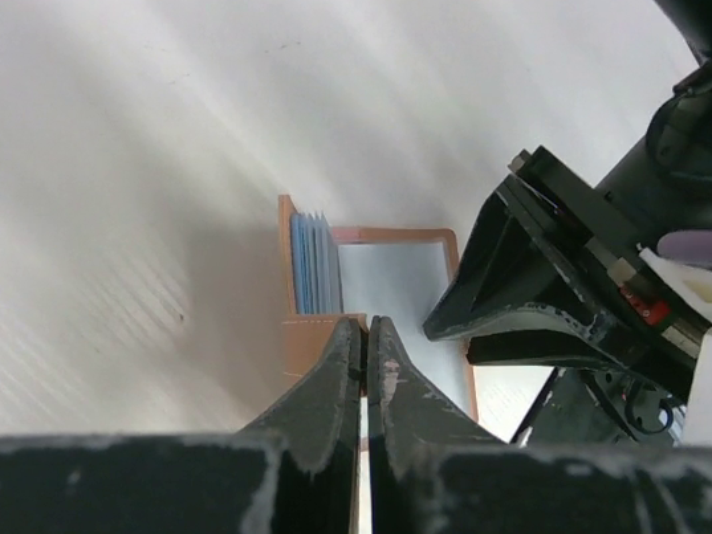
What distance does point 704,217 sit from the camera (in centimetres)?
17.8

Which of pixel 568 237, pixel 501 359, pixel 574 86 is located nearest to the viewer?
pixel 568 237

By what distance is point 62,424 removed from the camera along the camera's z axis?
0.21 m

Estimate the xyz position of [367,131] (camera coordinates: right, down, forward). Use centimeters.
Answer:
(0.6, -6.9, 29.3)

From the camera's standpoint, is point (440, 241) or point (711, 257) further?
point (440, 241)

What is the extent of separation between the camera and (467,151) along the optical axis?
32.7 centimetres

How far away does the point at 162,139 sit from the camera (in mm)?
238

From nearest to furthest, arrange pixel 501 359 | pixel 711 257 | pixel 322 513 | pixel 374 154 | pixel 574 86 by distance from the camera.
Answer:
pixel 322 513, pixel 711 257, pixel 501 359, pixel 374 154, pixel 574 86

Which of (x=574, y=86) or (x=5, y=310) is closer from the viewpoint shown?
(x=5, y=310)

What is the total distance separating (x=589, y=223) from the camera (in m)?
0.19

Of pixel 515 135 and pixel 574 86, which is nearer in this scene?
pixel 515 135

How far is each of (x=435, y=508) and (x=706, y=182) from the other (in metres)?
0.18

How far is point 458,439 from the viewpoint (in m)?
0.07

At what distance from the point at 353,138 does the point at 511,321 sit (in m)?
0.12

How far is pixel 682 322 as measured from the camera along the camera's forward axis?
165 millimetres

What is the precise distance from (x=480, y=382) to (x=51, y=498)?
29.4cm

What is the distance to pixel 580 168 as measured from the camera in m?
0.38

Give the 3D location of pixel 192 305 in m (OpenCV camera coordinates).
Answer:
(-0.066, 0.016, 0.235)

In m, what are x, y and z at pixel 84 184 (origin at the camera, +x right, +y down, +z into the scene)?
(-0.104, -0.031, 0.220)

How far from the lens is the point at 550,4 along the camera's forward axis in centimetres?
38.8

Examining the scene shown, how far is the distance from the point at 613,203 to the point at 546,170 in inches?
1.11

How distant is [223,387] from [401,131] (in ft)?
0.52

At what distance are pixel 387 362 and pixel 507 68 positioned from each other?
0.987 feet
